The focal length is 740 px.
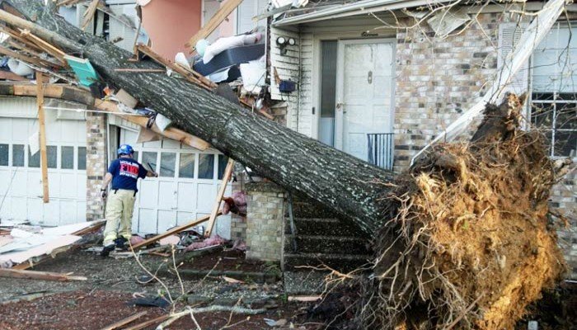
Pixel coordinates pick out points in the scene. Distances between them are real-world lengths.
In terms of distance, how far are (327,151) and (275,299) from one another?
1.84m

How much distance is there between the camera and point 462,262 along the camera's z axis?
6.07 metres

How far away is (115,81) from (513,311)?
646 cm

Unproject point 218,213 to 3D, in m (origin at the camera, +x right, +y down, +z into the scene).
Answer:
(-1.14, 0.78, 11.91)

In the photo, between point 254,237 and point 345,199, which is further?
point 254,237

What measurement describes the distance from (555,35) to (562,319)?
4135 millimetres

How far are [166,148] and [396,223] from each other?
25.7 ft

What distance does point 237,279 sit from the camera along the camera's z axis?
1014 centimetres

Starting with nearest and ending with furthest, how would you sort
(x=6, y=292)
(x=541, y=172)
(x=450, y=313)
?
(x=450, y=313), (x=541, y=172), (x=6, y=292)

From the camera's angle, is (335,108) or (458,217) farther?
(335,108)

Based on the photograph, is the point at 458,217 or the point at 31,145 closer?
the point at 458,217

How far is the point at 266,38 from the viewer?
1136 cm

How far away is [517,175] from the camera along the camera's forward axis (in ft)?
22.8

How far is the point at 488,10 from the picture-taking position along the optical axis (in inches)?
385

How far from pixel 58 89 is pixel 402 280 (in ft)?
29.6

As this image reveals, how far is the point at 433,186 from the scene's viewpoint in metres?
6.14

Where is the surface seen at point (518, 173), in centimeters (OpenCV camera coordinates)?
(218, 8, 698)

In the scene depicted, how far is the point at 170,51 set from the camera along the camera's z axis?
14469 millimetres

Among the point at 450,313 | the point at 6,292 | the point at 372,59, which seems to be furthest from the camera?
the point at 372,59

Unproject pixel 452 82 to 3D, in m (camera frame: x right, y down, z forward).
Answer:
(2.25, -1.14, 10.12)

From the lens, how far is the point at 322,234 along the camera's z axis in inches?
400

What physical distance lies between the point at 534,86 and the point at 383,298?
5041 mm

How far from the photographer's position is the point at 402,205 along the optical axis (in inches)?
241
